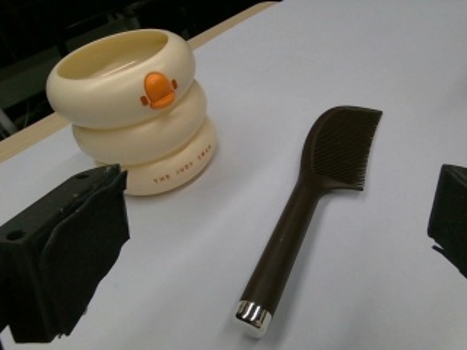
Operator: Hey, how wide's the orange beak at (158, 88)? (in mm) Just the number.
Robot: 16
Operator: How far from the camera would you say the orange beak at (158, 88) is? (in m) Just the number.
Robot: 0.192
